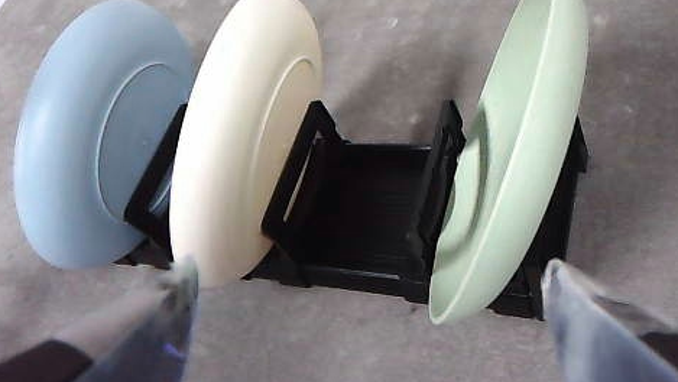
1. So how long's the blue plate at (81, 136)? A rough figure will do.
About 19 cm
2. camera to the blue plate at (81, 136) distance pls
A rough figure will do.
About 42 cm
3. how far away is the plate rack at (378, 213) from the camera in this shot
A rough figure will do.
About 47 cm
